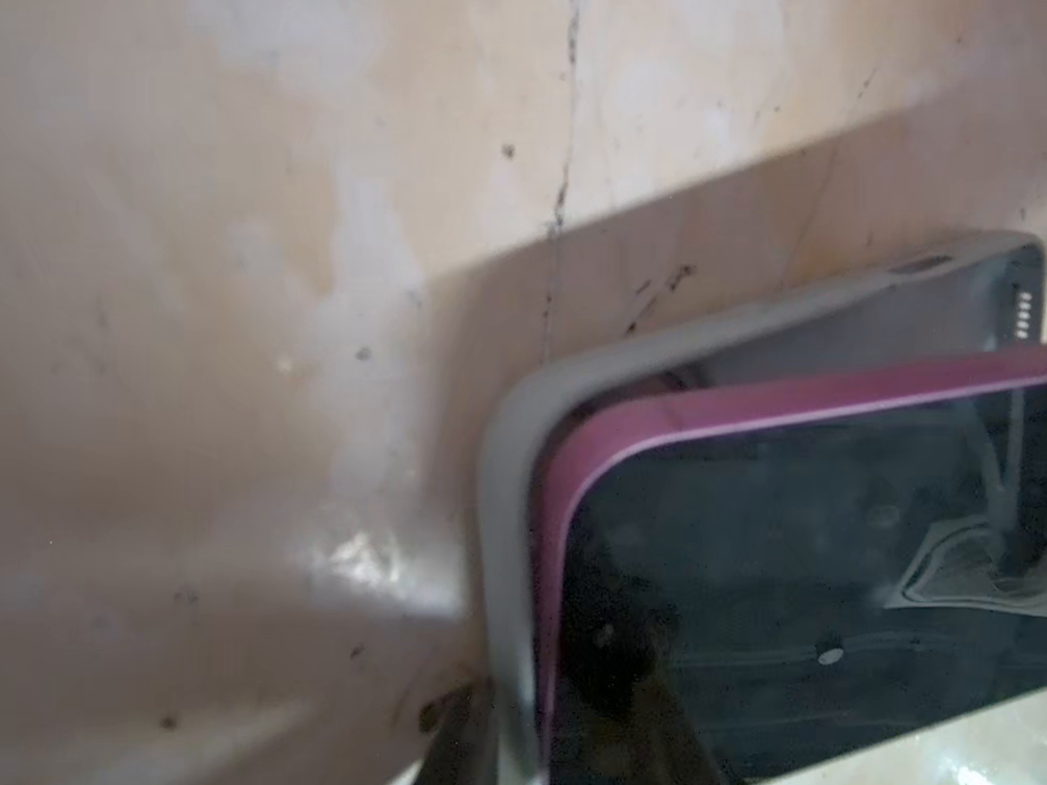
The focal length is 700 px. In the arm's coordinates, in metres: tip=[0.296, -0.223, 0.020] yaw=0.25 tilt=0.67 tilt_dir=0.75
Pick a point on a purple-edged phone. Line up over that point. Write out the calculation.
Purple-edged phone: pixel (792, 553)
Going straight down, the gripper lands at: (559, 734)
Offset right in the picture ≈ 0.032 m
Offset up in the picture ≈ 0.020 m
Picture right, in the arm's axes = (cos(yaw), sin(yaw)) = (cos(0.25), sin(0.25)) = (0.969, 0.247)
Picture up, in the arm's axes = (-sin(yaw), cos(yaw)) = (-0.247, 0.969)
Move = offset right × picture right + offset up × picture up = 0.032 × (0.969, 0.247) + 0.020 × (-0.247, 0.969) = (0.026, 0.027) m
Target = tip + move = (0.296, -0.223) + (0.026, 0.027) = (0.322, -0.196) m
Length of the move = √(0.026² + 0.027²) = 0.037 m
Lined up before moving (within 0.02 m)? 0.037 ≥ 0.02, so no
